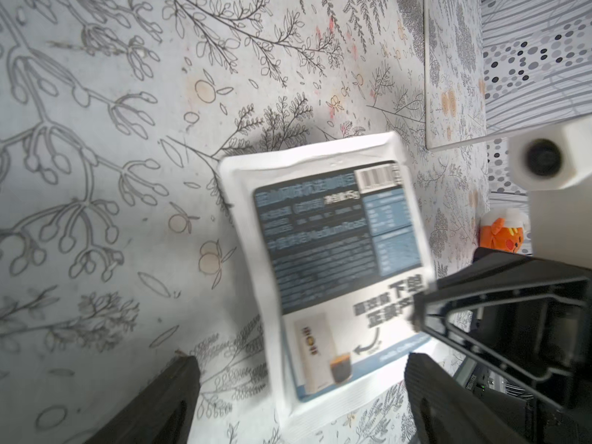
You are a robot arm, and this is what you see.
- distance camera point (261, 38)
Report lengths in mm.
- 131 millimeters.
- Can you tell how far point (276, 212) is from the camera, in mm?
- Roughly 112 millimeters from the viewpoint.
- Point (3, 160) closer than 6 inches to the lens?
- yes
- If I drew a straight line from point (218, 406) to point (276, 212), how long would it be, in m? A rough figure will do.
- Close to 0.08 meters.
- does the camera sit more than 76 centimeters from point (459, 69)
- no
